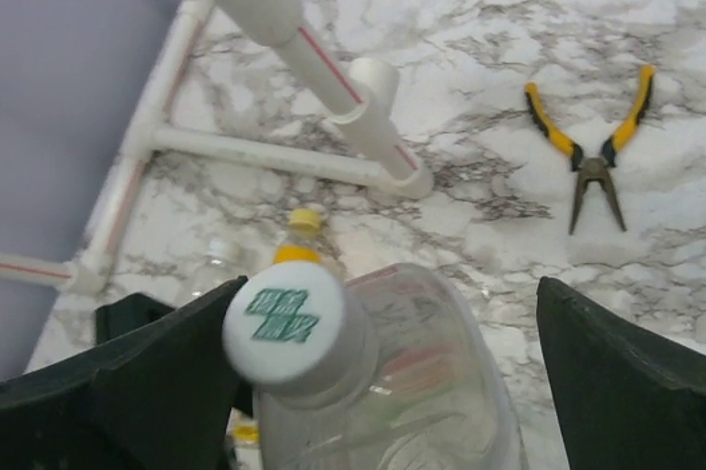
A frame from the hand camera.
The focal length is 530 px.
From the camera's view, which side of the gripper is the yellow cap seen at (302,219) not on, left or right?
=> Right
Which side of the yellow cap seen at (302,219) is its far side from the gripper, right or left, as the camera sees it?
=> Left
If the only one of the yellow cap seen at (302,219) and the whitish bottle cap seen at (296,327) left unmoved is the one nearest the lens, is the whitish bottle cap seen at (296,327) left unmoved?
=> Yes
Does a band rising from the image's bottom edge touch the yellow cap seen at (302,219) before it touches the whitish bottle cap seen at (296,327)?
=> No
